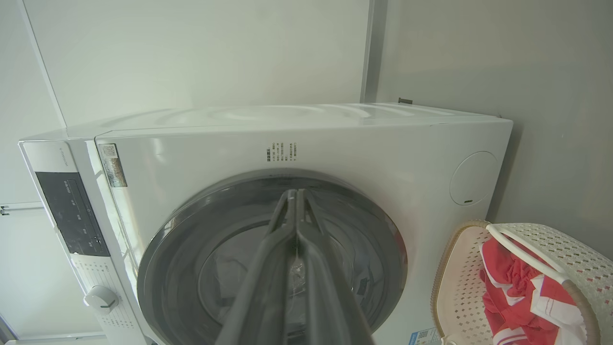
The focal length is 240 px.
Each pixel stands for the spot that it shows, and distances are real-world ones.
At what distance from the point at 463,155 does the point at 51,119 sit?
125.3 centimetres

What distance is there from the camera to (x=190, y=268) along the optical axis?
0.409m

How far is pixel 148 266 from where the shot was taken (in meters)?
0.372

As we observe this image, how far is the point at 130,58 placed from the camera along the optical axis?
2.506 feet

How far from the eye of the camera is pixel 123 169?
1.156 feet

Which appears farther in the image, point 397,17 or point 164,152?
point 397,17

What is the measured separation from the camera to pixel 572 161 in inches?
13.65

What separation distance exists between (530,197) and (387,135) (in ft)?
0.954

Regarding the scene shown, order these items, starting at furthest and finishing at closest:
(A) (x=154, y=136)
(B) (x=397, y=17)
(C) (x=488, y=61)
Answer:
(B) (x=397, y=17) → (C) (x=488, y=61) → (A) (x=154, y=136)

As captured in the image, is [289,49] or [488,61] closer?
[488,61]

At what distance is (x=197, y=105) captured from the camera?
84.6 cm

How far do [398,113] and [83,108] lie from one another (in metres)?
1.029

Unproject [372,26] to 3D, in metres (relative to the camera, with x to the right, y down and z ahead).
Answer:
(0.232, -0.587, 0.826)

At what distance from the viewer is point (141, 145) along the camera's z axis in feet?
1.126

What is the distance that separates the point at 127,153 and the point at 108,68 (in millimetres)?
680

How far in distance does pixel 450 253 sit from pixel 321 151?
0.299 m

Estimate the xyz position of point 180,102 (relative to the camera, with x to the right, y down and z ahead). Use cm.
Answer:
(-45.0, -31.8, 83.5)

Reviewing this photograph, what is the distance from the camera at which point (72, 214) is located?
39.5 centimetres

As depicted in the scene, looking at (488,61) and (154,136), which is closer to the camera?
(154,136)

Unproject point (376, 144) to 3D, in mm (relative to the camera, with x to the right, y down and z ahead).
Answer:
(115, -77, 391)

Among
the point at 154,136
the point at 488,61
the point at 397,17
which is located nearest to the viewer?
the point at 154,136

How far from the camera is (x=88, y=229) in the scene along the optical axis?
40.2 cm

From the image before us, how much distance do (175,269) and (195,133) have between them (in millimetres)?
230
